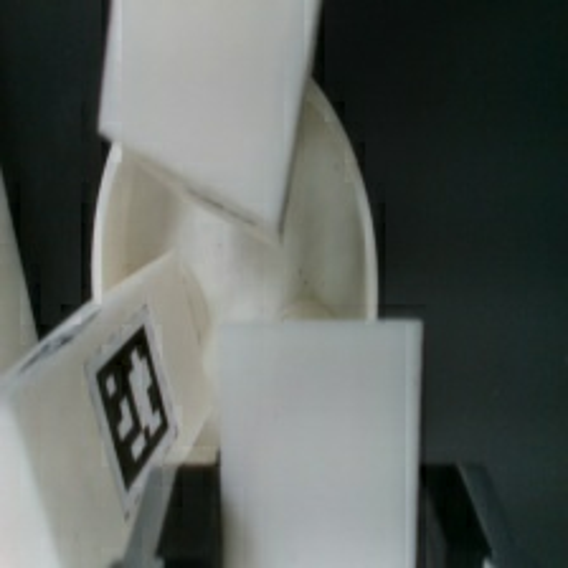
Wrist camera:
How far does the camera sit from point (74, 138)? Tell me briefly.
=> Depth: 16.8 centimetres.
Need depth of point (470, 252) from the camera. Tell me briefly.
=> Roughly 16.3 centimetres from the viewpoint.
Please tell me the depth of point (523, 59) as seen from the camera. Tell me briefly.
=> It's roughly 15.2 centimetres from the lens.
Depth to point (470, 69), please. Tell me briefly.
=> Estimated at 15.4 centimetres.
